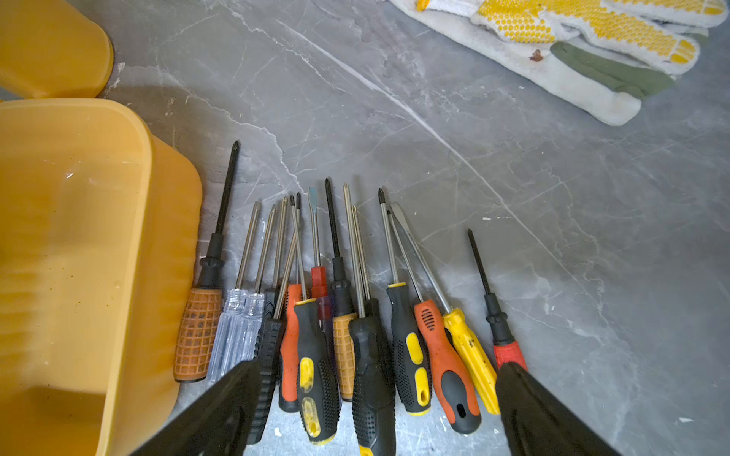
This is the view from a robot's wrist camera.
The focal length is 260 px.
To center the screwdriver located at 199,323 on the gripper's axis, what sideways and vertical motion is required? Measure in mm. 132 millimetres left and 59 millimetres down.
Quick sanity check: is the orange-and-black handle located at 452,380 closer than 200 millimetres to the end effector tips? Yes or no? Yes.
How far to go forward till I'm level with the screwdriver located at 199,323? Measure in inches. 3.2 inches.
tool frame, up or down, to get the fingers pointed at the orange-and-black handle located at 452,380 Down.
